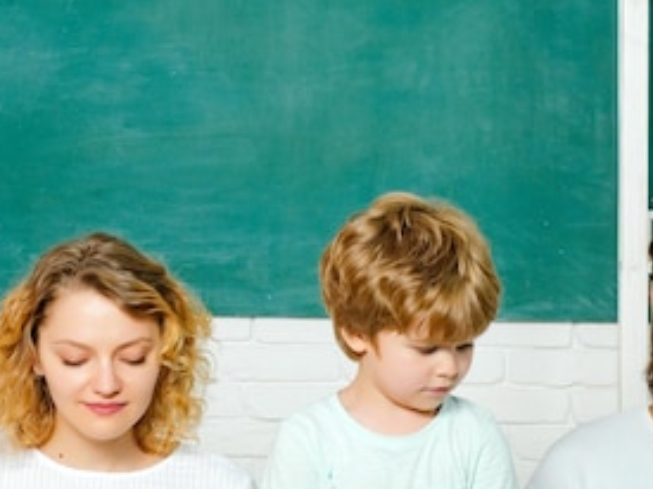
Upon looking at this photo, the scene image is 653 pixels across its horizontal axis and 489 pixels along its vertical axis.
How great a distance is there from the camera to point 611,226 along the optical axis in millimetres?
3856

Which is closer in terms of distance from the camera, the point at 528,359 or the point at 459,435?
the point at 459,435

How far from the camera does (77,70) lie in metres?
3.91

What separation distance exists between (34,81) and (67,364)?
1616 mm

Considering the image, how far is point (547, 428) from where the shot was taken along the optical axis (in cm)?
386

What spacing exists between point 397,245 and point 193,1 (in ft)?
5.92

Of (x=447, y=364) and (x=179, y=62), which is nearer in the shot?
(x=447, y=364)

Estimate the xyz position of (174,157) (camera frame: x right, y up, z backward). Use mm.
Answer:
(-294, 168, -3900)

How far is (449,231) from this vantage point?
220cm

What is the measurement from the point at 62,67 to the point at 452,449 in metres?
1.88

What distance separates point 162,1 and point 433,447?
1.85 m

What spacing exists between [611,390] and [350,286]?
69.1 inches

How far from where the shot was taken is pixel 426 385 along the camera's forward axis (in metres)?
2.19

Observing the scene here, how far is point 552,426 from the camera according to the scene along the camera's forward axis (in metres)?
3.86

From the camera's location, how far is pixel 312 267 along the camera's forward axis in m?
3.90

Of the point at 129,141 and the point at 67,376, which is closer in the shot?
the point at 67,376

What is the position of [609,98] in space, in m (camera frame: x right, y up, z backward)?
(0.53, 0.27, -3.85)

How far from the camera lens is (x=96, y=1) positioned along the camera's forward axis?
391 cm

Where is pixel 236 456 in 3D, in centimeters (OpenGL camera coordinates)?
(-17, -41, -389)

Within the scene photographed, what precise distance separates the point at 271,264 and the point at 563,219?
56 centimetres

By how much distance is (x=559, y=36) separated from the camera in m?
3.85
